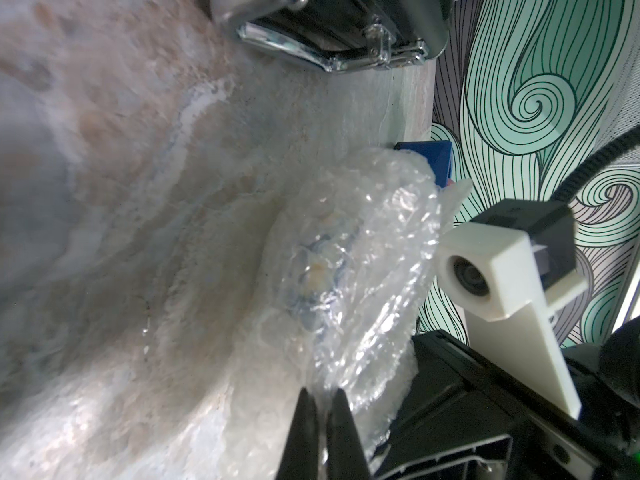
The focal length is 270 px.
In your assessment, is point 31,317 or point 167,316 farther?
point 167,316

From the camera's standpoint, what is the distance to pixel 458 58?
1.874 ft

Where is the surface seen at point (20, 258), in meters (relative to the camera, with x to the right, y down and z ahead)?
(-0.074, 0.004, 0.066)

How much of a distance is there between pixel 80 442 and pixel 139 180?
0.08 m

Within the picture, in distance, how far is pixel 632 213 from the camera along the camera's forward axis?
20.75 inches

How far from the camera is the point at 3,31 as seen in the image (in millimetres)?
60

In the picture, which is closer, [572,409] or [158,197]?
[158,197]

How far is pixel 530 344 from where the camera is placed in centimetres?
11.5

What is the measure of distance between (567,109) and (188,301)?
2.374ft

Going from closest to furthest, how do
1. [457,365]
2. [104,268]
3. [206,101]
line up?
[104,268] → [206,101] → [457,365]

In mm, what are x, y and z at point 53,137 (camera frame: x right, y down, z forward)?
(-69, -25, 69)

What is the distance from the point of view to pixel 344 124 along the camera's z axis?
0.21 m

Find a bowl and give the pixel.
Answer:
[314, 270]

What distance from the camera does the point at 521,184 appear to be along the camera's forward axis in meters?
0.59

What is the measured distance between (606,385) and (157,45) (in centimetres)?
25.7

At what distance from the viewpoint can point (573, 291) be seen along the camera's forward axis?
110mm

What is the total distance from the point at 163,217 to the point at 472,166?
68.0 centimetres

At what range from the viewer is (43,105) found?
0.219 feet
